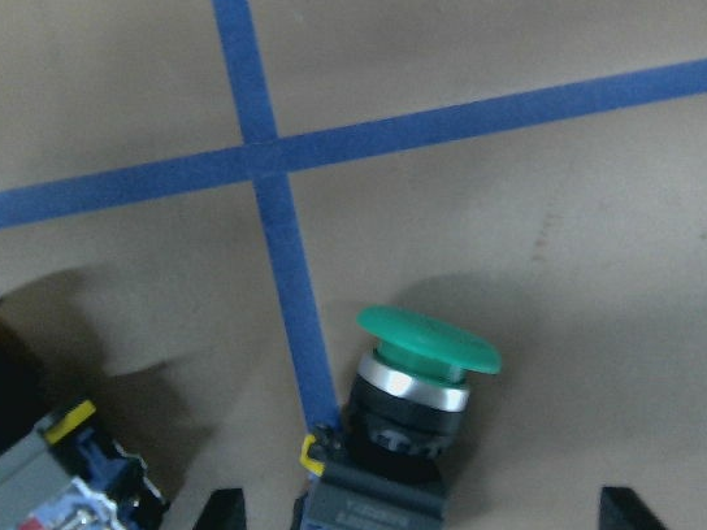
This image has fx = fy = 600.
Of the spot at pixel (141,390) and the spot at pixel (374,442), the shallower in depth is the spot at pixel (374,442).
Taking depth into account, the spot at pixel (141,390) and the spot at pixel (456,42) are 5.3 inches apart.
The distance of the spot at pixel (558,481) from the spot at pixel (641,324) is about 2.1 inches.
From the viewpoint of this photo, the spot at pixel (558,481) is 6.9 inches away.
The spot at pixel (456,42) sits 6.9 inches from the camera.
